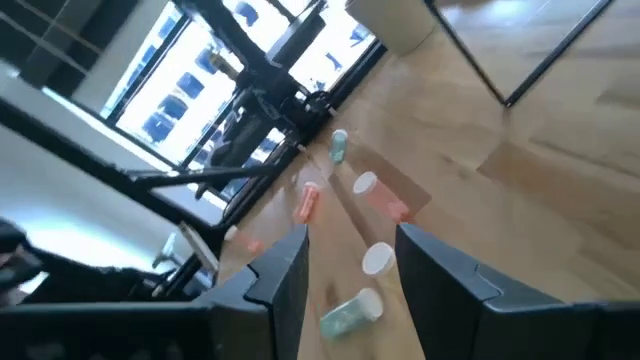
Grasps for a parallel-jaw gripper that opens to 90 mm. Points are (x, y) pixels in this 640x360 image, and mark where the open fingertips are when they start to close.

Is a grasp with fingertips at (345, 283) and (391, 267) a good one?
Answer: No

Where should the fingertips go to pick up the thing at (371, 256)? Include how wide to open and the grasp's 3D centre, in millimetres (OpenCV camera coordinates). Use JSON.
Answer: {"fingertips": [[376, 290], [421, 261]], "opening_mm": 47, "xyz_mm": [58, 77, 262]}

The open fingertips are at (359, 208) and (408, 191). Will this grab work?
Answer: Yes

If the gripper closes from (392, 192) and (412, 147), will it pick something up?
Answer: No

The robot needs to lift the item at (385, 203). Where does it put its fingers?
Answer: [[367, 216], [397, 181]]

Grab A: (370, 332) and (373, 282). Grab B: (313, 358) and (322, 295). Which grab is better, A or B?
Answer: A

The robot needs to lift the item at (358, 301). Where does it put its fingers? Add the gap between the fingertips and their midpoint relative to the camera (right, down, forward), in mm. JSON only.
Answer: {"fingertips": [[370, 343], [373, 273]], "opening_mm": 68, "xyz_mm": [42, 116, 299]}

